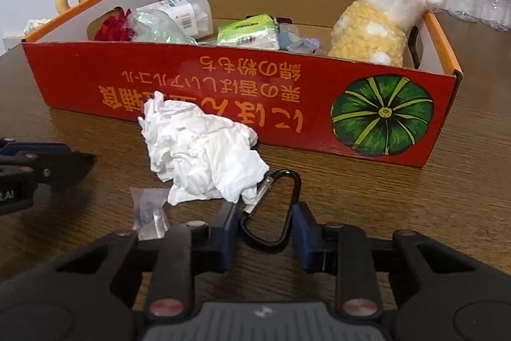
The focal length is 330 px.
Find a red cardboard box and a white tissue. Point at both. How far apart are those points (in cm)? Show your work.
Red cardboard box: at (302, 102), depth ≈ 19.1 cm
White tissue: at (208, 158), depth ≈ 18.1 cm
Difference in the image plane ≈ 6.2 cm
Depth difference = 19.1 - 18.1 = 1.0 cm
Distance = √(difference in the image plane² + depth difference²) = √(6.2² + 1.0²) = 6.3 cm
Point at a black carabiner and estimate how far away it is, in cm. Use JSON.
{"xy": [255, 242], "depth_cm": 16.4}
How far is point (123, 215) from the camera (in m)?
0.177
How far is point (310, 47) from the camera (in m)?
0.312
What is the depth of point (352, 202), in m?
0.185
